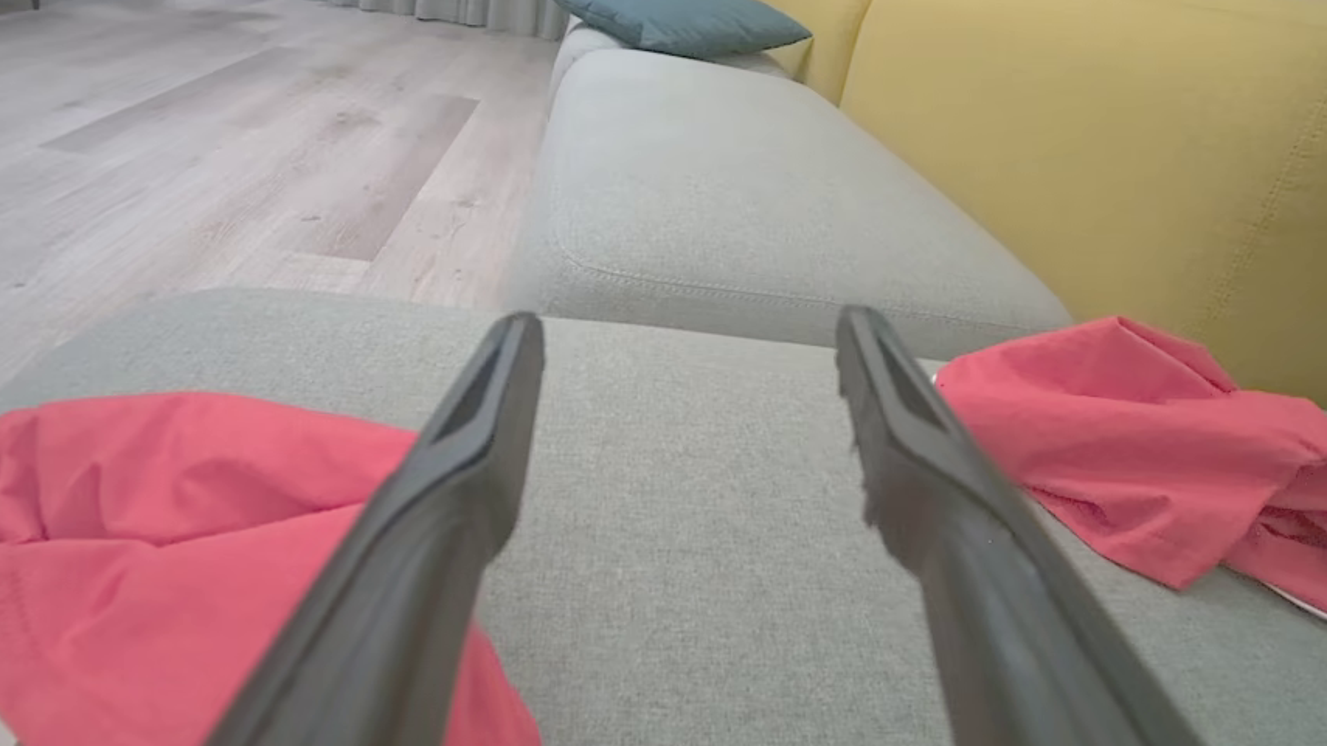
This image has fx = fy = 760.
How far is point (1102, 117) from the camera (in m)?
0.832
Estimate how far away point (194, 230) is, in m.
1.247
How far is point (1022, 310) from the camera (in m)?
0.737
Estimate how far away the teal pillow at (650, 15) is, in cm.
181.5
